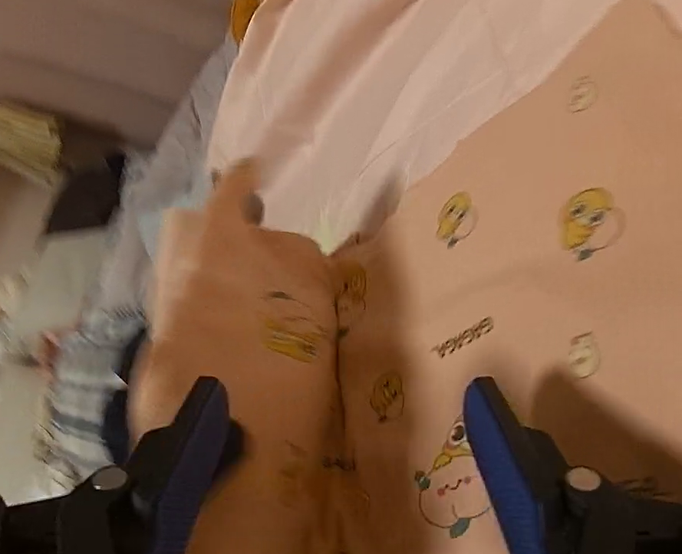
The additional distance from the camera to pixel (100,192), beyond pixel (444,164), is 111.3 cm.
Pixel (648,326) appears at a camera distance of 10.8 cm.
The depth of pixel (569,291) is 13.7 cm.
